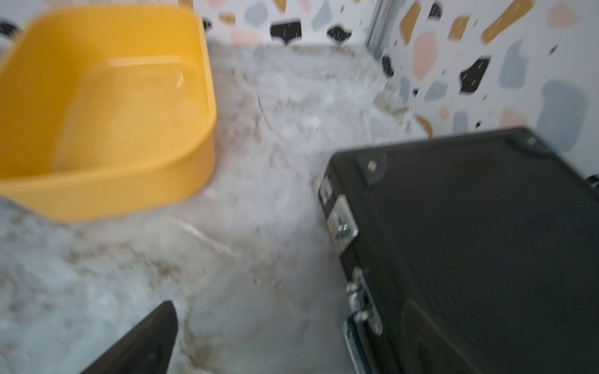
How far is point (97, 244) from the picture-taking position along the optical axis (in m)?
0.171

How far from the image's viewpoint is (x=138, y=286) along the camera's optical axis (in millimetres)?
161

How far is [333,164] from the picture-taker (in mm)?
173

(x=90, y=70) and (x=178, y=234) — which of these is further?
(x=90, y=70)

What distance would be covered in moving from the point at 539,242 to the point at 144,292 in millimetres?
263

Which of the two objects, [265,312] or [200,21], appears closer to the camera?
[265,312]

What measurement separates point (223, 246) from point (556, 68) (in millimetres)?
350

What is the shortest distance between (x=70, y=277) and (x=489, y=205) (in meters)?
0.296

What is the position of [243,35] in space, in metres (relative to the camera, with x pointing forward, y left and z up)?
(0.386, 0.097, 0.242)

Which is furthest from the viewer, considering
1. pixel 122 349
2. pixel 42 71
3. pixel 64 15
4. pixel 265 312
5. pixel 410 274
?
pixel 64 15

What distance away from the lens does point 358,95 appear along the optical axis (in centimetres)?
32.8

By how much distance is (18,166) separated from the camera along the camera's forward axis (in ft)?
0.572

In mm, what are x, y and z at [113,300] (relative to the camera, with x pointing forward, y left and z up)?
(154, 126, -72)

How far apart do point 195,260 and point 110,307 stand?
0.057 m

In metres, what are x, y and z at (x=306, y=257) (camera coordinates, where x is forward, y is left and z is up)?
(0.189, -0.005, -0.053)

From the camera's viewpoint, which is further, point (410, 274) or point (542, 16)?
point (542, 16)

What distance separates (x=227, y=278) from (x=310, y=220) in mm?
81

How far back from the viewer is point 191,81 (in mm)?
282

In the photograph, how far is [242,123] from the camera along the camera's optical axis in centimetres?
26.1

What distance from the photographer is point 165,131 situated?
233mm

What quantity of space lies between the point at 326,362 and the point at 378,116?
26.1 centimetres

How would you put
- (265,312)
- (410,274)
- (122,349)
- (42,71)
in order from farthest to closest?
(42,71), (265,312), (410,274), (122,349)

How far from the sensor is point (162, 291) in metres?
0.161
